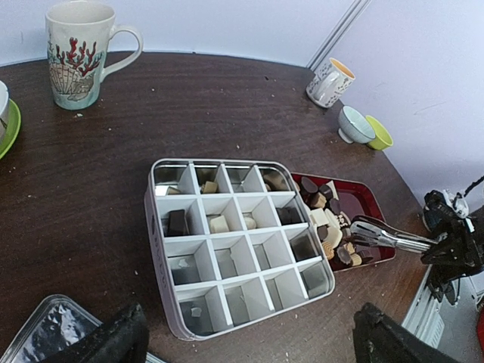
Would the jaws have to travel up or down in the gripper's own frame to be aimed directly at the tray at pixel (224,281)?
down

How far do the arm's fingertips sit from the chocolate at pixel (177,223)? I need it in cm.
18.1

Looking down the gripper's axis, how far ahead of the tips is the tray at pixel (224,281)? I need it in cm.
10.4

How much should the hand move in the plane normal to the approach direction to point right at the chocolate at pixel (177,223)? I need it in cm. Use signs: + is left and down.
[7.7, 5.2]

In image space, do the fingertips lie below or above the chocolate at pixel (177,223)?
below

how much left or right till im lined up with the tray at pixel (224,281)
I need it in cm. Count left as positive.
2.4

